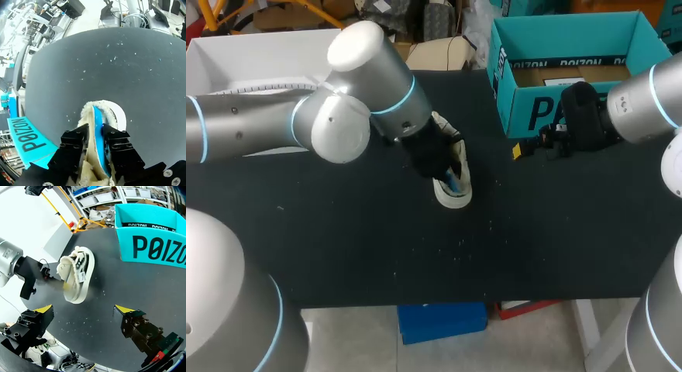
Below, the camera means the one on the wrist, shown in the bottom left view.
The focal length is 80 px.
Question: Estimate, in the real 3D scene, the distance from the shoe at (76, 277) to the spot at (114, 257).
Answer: 18.4 cm

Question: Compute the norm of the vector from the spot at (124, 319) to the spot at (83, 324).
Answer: 22.3 cm

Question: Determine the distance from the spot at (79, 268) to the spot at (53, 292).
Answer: 20.6 cm

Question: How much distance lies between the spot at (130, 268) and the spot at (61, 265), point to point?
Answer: 26.0 cm

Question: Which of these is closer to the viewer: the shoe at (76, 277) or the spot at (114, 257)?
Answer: the shoe at (76, 277)

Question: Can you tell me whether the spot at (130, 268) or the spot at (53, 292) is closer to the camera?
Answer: the spot at (130, 268)

